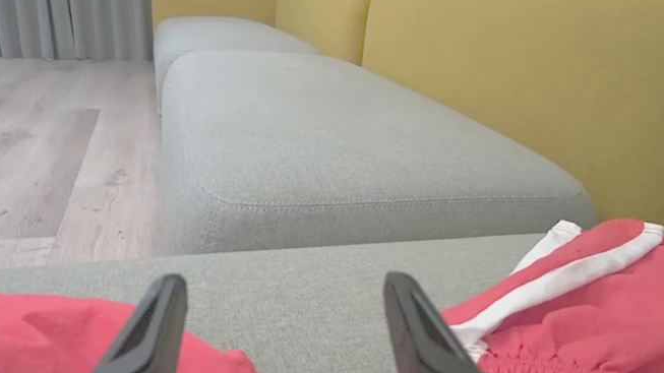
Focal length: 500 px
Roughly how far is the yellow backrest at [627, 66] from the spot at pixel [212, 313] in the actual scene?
0.703 metres

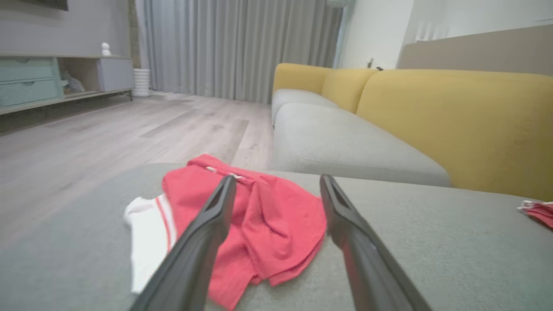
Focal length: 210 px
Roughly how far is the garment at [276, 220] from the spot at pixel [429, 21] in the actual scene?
2.049 metres

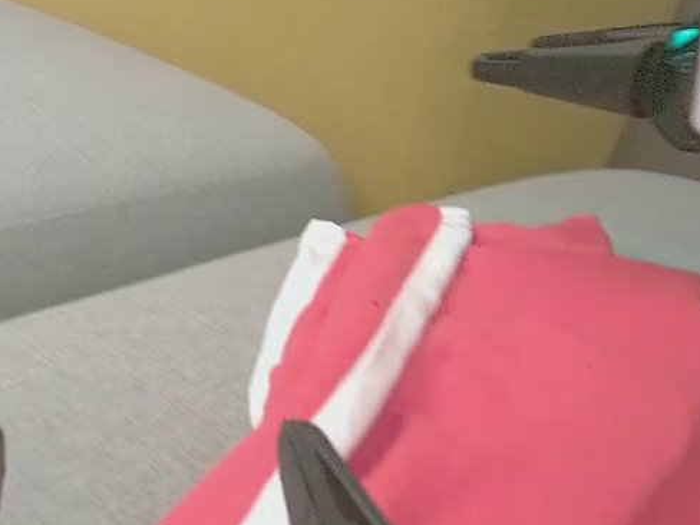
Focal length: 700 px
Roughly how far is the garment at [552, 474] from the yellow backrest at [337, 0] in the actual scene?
0.618 metres

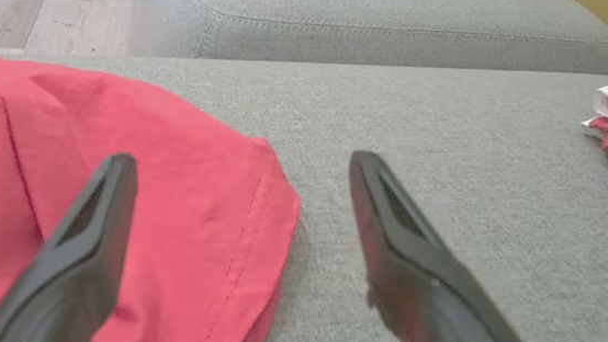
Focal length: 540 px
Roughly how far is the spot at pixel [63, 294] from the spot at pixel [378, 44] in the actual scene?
0.529 metres

